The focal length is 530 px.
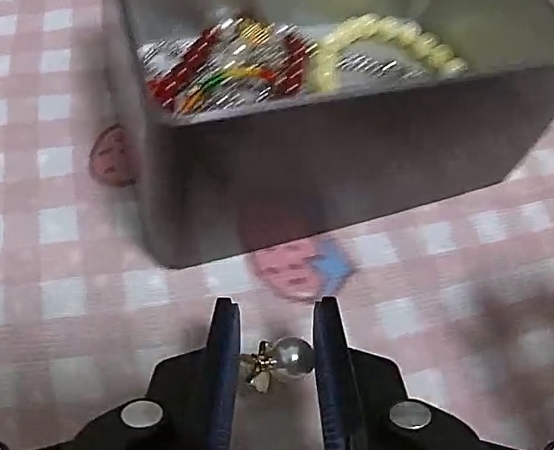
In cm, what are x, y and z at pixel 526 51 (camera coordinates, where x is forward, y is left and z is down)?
(16.9, -9.0, -6.1)

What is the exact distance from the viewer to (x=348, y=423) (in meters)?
0.08

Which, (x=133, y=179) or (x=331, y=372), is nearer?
(x=331, y=372)

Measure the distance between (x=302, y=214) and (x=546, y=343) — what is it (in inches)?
3.77

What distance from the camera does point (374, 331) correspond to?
154 millimetres

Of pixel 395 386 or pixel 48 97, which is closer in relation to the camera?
pixel 395 386

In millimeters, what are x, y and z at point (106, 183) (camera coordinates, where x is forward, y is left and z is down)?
(162, 54, -13)

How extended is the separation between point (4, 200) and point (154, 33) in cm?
8.4

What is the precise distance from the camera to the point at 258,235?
0.15 metres

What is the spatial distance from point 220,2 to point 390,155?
95 millimetres

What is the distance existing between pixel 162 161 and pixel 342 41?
0.13 metres

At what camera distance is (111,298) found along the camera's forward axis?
0.14 metres

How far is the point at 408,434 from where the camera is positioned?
0.247 ft

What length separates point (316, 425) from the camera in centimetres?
13.7

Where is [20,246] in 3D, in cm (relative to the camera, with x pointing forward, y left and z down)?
(14.6, 7.6, 0.8)

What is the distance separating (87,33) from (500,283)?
18.1 centimetres

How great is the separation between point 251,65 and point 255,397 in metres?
0.12

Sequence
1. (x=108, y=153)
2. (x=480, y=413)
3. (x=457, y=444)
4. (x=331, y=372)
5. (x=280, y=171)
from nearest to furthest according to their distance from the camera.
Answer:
(x=457, y=444) < (x=331, y=372) < (x=280, y=171) < (x=480, y=413) < (x=108, y=153)

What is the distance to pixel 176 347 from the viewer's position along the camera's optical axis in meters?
0.14

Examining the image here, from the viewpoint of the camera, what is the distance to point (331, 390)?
8.8 centimetres

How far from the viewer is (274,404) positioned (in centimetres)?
13.9

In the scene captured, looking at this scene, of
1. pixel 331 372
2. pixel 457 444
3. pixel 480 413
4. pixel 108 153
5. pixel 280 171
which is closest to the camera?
pixel 457 444

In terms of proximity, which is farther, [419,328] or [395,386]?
[419,328]
